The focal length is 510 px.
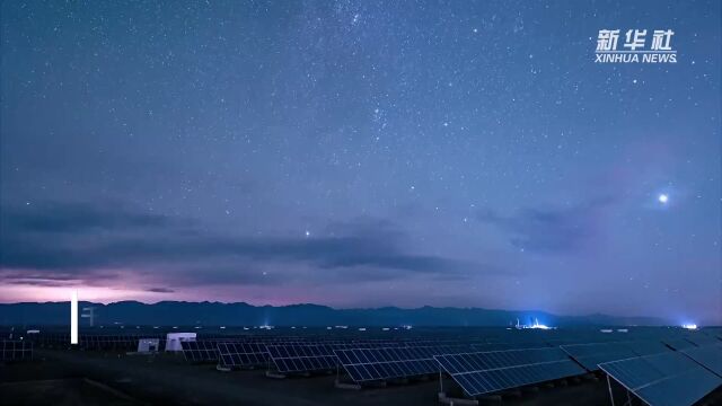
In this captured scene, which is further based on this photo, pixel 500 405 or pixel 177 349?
pixel 177 349

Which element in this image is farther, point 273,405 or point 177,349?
point 177,349

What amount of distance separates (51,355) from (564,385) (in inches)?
2171

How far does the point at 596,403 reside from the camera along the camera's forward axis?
87.1 ft

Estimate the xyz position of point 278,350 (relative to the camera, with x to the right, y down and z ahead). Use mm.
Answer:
(-5896, 10469, 36219)

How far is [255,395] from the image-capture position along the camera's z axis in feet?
89.5

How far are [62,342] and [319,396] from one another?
65.8 metres

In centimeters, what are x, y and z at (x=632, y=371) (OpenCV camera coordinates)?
(1216, 756, 2283)

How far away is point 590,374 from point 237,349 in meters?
27.3

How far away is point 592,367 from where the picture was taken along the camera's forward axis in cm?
3503

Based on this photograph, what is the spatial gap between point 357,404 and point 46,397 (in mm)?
14783

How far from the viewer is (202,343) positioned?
4825 centimetres

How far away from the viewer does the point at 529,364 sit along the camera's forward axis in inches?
1181

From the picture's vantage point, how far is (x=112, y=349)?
69312mm

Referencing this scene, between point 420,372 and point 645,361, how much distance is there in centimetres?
1280

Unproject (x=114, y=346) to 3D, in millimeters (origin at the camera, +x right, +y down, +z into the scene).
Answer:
(-33847, 19751, 69938)

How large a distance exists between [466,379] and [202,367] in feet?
88.4

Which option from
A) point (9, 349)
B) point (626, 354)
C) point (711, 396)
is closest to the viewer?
point (711, 396)

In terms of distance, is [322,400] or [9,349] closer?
[322,400]

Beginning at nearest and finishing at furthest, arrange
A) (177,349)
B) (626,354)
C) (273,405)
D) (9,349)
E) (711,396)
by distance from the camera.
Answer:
1. (273,405)
2. (711,396)
3. (626,354)
4. (9,349)
5. (177,349)

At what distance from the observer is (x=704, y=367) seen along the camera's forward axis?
34.0 meters

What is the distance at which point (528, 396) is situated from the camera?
27.8m

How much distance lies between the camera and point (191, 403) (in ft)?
81.3
